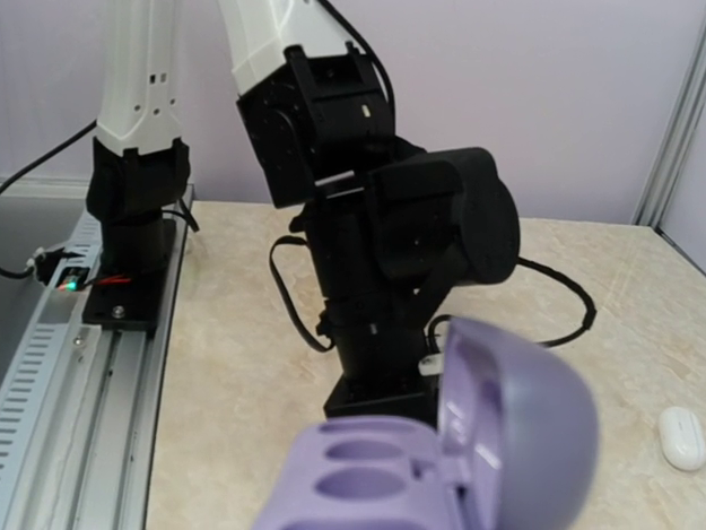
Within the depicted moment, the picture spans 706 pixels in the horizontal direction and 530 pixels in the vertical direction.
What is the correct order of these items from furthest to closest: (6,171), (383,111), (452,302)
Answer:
(6,171)
(452,302)
(383,111)

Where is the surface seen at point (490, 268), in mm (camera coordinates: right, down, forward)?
(68, 2, 282)

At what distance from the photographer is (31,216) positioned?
0.64 metres

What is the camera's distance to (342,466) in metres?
0.08

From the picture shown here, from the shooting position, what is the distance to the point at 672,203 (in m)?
0.89

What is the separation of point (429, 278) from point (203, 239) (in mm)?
421

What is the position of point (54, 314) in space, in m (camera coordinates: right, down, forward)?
(-0.276, 0.046, 0.497)

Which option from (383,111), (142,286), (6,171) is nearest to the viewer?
(383,111)

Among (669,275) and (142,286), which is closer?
(142,286)

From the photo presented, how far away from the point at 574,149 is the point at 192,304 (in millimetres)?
617

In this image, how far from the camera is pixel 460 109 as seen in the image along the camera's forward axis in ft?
2.55

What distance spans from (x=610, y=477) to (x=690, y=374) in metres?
0.20

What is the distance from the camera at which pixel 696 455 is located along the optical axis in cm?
43.2

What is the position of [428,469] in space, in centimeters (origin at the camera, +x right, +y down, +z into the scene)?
(1.1, 2.9, 8.0)

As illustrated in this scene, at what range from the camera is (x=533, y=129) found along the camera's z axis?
81.3 cm

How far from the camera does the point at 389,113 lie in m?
0.34

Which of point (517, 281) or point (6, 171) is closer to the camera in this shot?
point (517, 281)

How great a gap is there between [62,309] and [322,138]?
0.34 m

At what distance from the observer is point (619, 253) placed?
2.544ft

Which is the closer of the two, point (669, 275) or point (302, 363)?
point (302, 363)

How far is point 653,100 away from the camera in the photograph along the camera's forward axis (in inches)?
32.34

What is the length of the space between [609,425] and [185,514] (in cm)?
35.8

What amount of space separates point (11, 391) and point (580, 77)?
797mm
